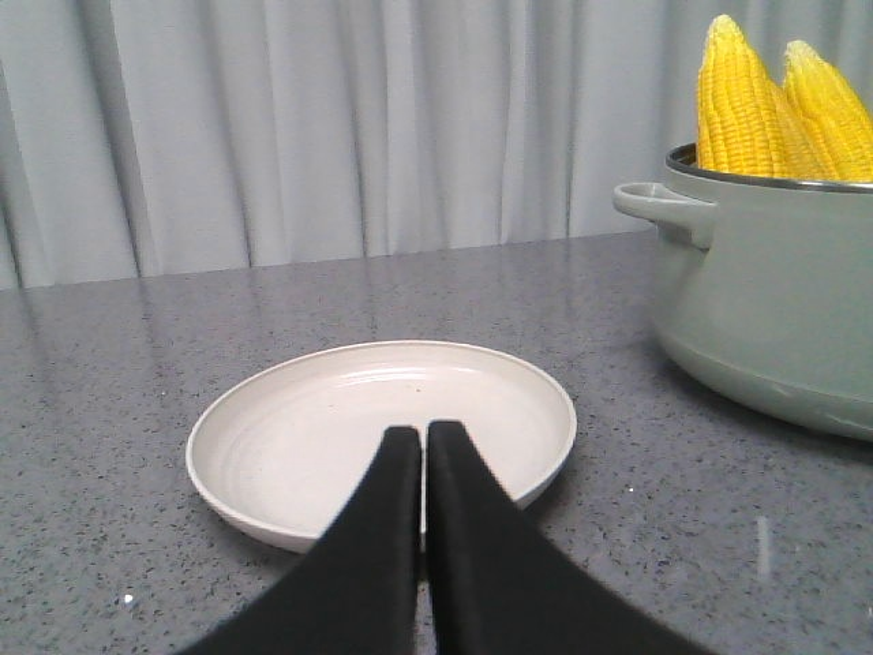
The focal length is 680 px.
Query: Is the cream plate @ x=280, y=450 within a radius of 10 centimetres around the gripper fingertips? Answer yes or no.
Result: No
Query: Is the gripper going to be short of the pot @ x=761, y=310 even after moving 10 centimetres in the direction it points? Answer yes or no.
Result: Yes
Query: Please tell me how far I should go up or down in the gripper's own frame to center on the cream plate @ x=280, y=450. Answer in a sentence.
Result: The gripper's vertical error to the cream plate @ x=280, y=450, expressed in its own frame, is 13.6 centimetres down.
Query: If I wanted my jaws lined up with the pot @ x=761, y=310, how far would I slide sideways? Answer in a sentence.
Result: Centering the tool tip on the pot @ x=761, y=310 calls for a sideways translation of 17.1 centimetres to the right.
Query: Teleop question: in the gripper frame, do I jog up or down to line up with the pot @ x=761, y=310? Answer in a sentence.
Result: In the gripper frame, pointing straight at the pot @ x=761, y=310 requires the gripper to move down.
